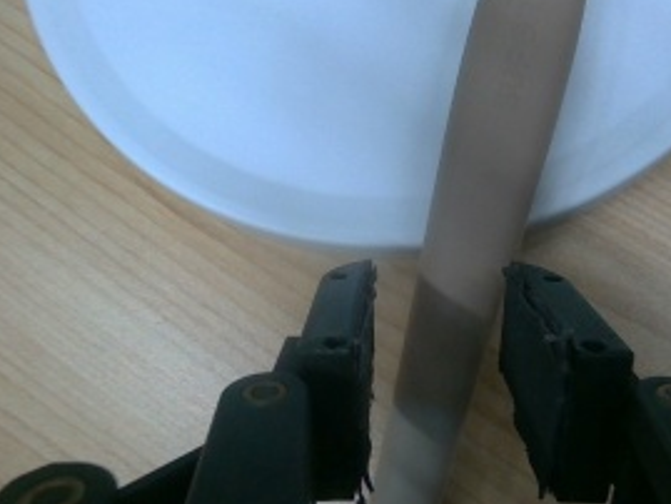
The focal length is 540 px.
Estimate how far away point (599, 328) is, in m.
0.078
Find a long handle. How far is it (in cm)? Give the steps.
Position in the image: (482, 198)
Edge pixels: (416, 270), (501, 292)
Span in pixels = √((501 - 416)² + (292 - 270)²) = 88 px
Actual span ≈ 1.5 cm
Depth = focal length · actual span / span in pixels = 540 · 1.5 / 88 = 9.2 cm
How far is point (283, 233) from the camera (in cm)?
13.1
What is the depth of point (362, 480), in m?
0.081
